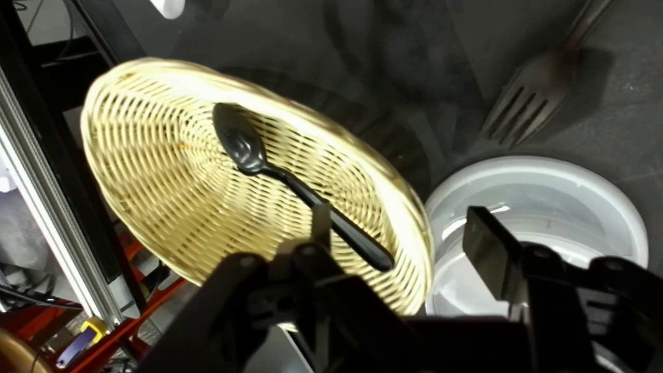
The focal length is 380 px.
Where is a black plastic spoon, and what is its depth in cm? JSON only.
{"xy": [305, 192], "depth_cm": 23.8}
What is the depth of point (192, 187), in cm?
29.9
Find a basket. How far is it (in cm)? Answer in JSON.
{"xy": [155, 170], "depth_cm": 28.5}
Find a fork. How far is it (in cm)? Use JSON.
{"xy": [538, 92], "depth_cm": 17.8}
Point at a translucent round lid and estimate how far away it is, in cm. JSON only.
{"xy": [611, 207], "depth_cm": 19.4}
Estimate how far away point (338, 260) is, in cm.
27.6
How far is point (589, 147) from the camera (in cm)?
19.0
